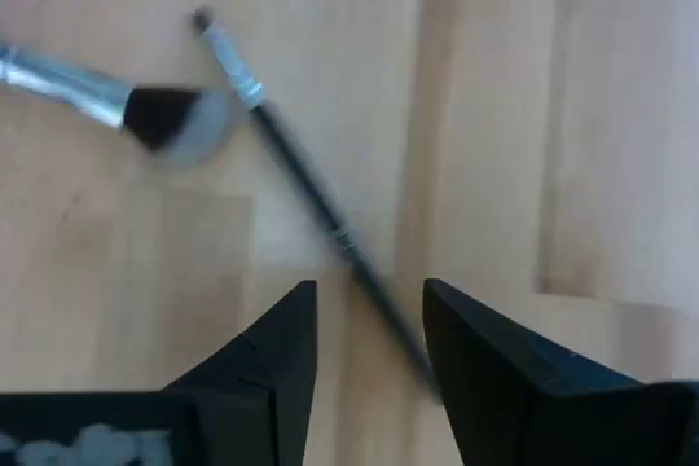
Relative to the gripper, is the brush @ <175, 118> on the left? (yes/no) Yes.
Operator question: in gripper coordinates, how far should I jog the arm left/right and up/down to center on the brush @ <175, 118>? 5.8 cm to the left, 4.3 cm up.
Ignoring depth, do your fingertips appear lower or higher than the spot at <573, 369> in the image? Higher.
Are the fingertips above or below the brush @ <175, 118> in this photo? Below.
